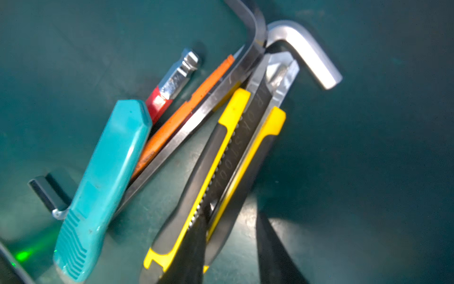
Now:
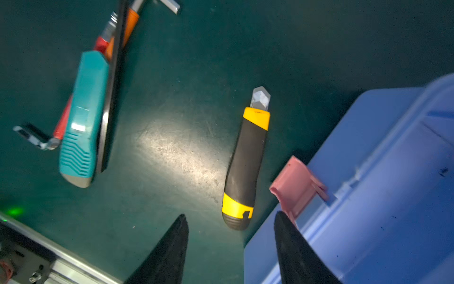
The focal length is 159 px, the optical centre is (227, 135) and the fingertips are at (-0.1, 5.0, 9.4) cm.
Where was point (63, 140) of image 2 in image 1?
[65, 219]
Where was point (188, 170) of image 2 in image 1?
out of view
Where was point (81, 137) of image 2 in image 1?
[81, 224]
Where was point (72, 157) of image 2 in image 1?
[68, 247]
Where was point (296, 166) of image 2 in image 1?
out of view
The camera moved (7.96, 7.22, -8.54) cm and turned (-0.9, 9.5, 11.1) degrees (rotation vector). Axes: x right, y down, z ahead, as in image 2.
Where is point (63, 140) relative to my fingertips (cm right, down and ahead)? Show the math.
In image 1: (65, 219)
Lens distortion: small
With the camera's turn undone = (65, 219) rotated by (0.9, -9.5, -11.1) degrees = (27, 271)
Parallax in y = 271 - 140 = 131 px
Pixels from centre = 271 - 135 = 136 px
Depth = (focal length × move down - pixels from centre × move ahead) / parallax = (159 × 7.22 - 136 × (-8.54)) / 131 = (1147.98 - (-1161.44)) / 131 = 2309.42 / 131 = 17.6 cm
Right of the camera = (x - centre x) × depth / focal length = (63 - 227) × 17.6 / 159 = -18.2 cm
Down from the camera = (y - centre y) × depth / focal length = (140 - 135) × 17.6 / 159 = 0.6 cm
Offset = (right, down, depth) - fingertips = (-18.2, 0.6, 17.6) - (-0.1, 5.0, 9.4) = (-18.1, -4.4, 8.2) cm
If I closed now, would that point be between the fingertips? no
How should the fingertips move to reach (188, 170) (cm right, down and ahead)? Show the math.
In image 1: out of view, so can't triangulate
Depth ≈ 20.0 cm
Right of the camera ≈ -4.9 cm
Down from the camera ≈ 4.2 cm
Offset = (right, down, depth) - fingertips = (-4.9, 4.2, 20.0) - (-0.1, 5.0, 9.4) = (-4.8, -0.8, 10.6) cm
If I closed now, would that point be between the fingertips? no
